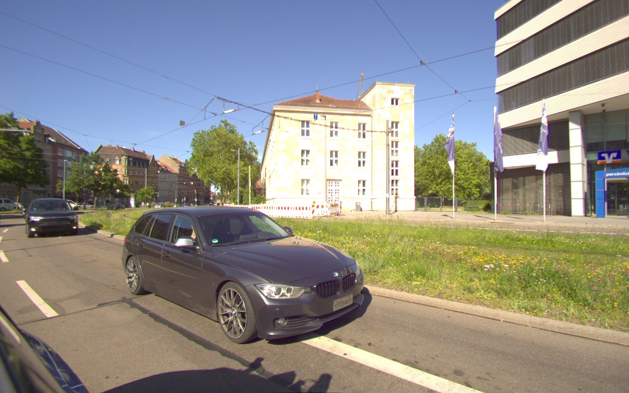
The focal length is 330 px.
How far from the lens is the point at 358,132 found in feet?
135

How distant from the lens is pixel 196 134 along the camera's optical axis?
64853 mm

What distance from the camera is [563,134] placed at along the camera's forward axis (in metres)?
28.4

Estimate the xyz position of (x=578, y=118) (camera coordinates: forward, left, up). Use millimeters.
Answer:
(25701, -21124, 5893)

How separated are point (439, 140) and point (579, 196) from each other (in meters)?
39.6

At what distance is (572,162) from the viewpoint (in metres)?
26.1

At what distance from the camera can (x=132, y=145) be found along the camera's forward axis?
23.8 m

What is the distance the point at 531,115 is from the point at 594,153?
5.51 metres

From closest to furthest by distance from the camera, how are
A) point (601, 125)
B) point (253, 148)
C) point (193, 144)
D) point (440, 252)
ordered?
point (440, 252) → point (601, 125) → point (193, 144) → point (253, 148)

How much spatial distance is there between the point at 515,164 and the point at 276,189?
24.9m

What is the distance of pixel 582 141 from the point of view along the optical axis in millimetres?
25879

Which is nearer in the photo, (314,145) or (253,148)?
(314,145)

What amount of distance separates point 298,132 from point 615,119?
29.1m

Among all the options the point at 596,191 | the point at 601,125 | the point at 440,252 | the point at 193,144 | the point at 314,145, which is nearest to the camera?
the point at 440,252

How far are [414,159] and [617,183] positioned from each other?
18.7m

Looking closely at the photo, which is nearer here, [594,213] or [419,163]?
[594,213]

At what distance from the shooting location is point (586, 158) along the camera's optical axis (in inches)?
1061

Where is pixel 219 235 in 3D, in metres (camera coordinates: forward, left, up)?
(5.37, 1.48, -0.64)

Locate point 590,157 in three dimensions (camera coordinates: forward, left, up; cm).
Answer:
(2696, -2316, 302)

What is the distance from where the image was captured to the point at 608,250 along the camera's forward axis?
26.4 feet

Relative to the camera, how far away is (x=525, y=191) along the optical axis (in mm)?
32594

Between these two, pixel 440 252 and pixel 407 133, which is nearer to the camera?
pixel 440 252

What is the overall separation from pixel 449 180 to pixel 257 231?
210ft
